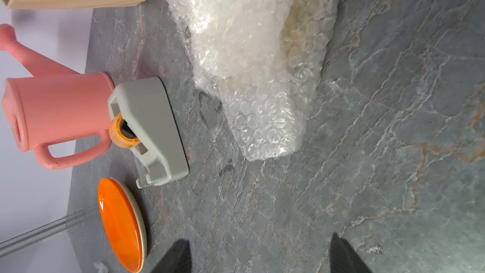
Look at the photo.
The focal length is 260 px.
Q: Moving the grey tape dispenser near (x=151, y=127) the greatest distance sideways to touch a side border, which border, left or right, would it touch?
A: Right
Q: Measuring sideways from the orange dinner plate near (x=122, y=228), which edge of the frame, left or right, could a ruler reach in the shortest distance?
A: Left
